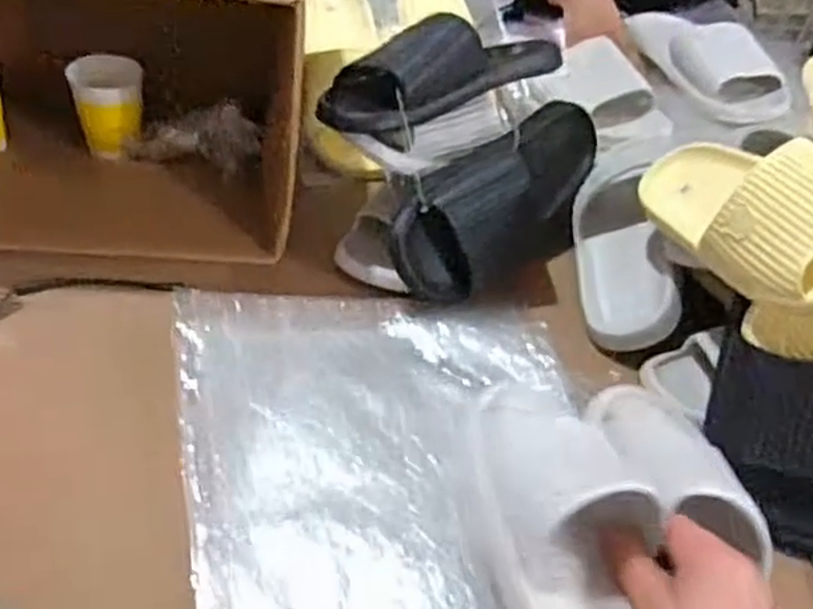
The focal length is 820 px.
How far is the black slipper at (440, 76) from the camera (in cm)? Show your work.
Opposite edges: (329, 127), (548, 40)
True size across the view ≈ 20.9 cm
Size in pixels = sqrt((548 - 329)^2 + (127 - 40)^2) = 236 px
Distance from the camera = focal length * true size / size in pixels = 820 * 20.9 / 236 = 72.6 cm
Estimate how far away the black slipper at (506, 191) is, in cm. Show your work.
Opposite edges: (396, 270), (596, 152)
True size across the view ≈ 21.1 cm
Size in pixels = sqrt((596 - 396)^2 + (270 - 152)^2) = 232 px
Distance from the camera = focal length * true size / size in pixels = 820 * 21.1 / 232 = 74.6 cm
